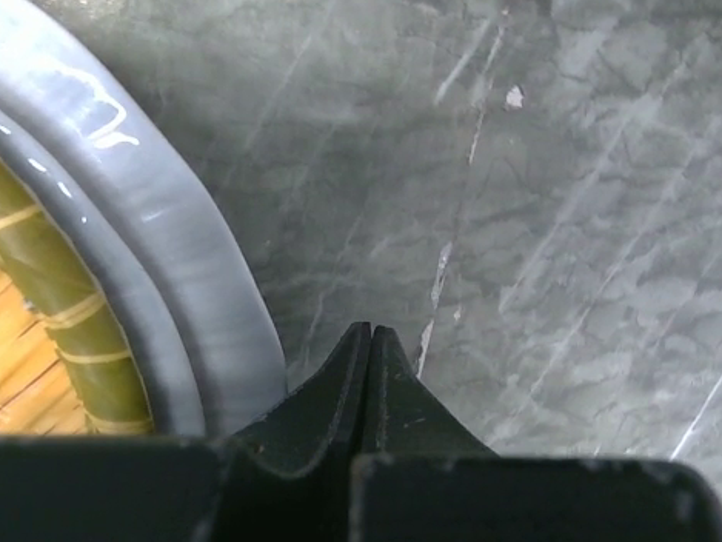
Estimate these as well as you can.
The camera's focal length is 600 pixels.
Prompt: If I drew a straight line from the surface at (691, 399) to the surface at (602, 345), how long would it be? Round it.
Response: 5 centimetres.

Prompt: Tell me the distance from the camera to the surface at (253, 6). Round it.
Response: 13 centimetres.

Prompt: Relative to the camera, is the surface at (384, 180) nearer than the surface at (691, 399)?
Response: Yes.

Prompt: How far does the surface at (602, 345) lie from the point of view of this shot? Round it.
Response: 19 centimetres.

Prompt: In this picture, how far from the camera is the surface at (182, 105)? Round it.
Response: 13 centimetres.

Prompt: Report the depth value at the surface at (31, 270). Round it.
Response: 11 centimetres.

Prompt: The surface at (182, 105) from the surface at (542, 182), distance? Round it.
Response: 10 centimetres.

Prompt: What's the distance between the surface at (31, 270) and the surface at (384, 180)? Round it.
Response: 8 centimetres.

